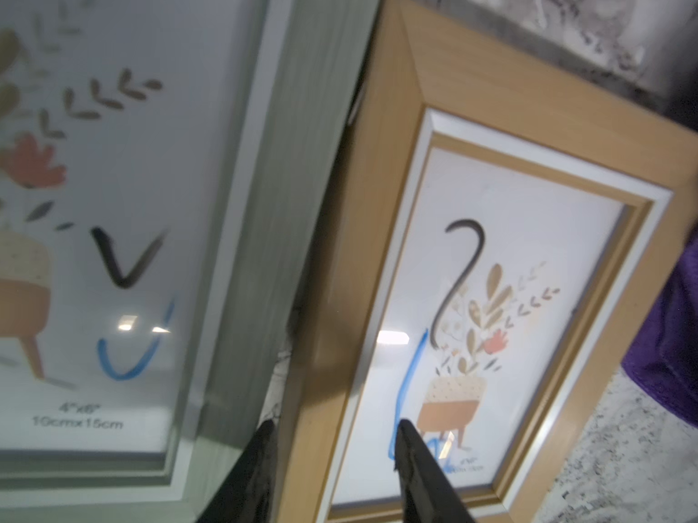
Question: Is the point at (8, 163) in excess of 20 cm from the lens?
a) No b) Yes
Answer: a

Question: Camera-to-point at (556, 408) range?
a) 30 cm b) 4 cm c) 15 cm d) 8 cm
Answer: c

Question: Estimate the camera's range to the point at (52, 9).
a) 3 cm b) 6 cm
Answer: b

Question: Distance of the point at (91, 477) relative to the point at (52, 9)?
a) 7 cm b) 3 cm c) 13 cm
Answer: c

